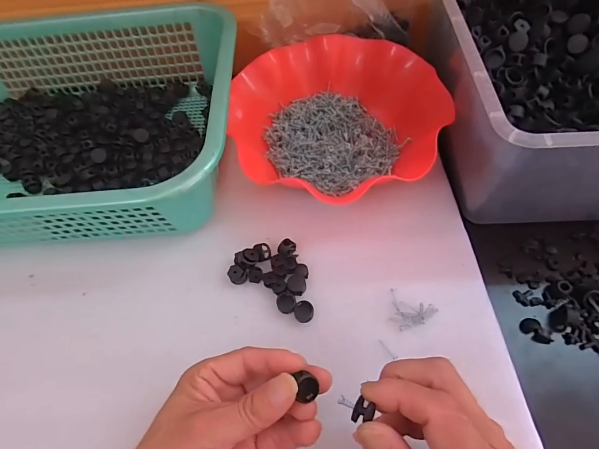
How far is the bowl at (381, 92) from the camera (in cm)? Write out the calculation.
Opposite edges: (228, 118), (455, 118)
Physical size ≈ 24.2 cm
Apparent size = 455 - 228 = 227 px
Focal length ≈ 370 px
Depth = focal length · physical size / apparent size = 370 · 24.2 / 227 = 39.4 cm
